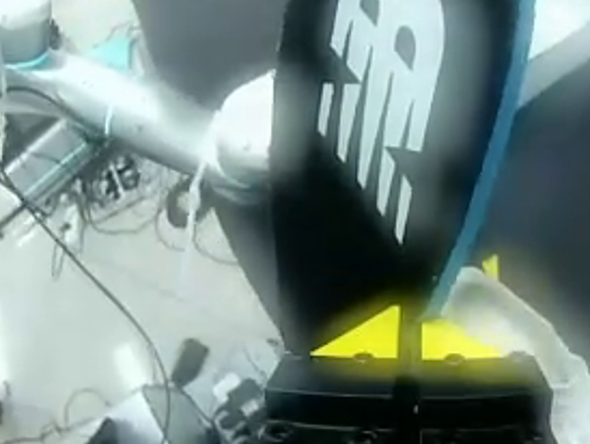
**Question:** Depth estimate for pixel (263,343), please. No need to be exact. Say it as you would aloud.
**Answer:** one hundred thirty centimetres

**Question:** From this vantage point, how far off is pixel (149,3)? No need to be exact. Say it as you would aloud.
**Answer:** one hundred four centimetres

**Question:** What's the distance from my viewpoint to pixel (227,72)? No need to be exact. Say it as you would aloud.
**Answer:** eighty-one centimetres

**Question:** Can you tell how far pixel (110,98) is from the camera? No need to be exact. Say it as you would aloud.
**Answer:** fifty-four centimetres

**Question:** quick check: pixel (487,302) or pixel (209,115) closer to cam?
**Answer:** pixel (487,302)

